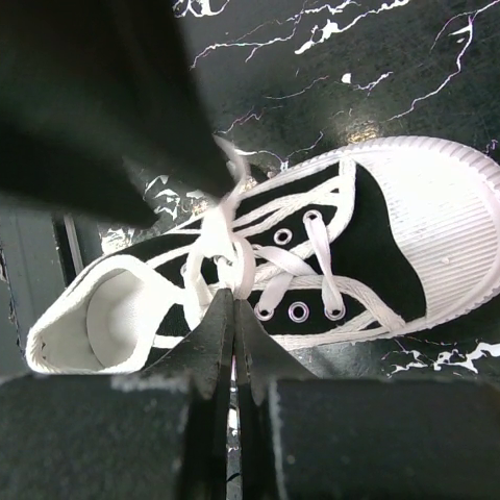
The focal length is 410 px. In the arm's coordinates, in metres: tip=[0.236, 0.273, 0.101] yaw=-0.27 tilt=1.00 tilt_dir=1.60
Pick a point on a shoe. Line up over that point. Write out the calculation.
Shoe: pixel (383, 236)
Going straight down, the gripper lands at: (303, 297)
Offset right in the picture ≈ 0.047 m
Offset up in the picture ≈ 0.028 m
Picture right, in the arm's axes = (cos(yaw), sin(yaw)) = (cos(-0.27), sin(-0.27)) = (0.964, -0.267)
Picture up, in the arm's axes = (-sin(yaw), cos(yaw)) = (0.267, 0.964)
Move = offset right * picture right + offset up * picture up = 0.047 * (0.964, -0.267) + 0.028 * (0.267, 0.964) = (0.053, 0.014) m
New position = tip + move = (0.236, 0.273) + (0.053, 0.014) = (0.289, 0.287) m
Length of the move = sqrt(0.053^2 + 0.014^2) = 0.055 m
Lined up before moving (within 0.02 m)? 0.055 >= 0.02, so no
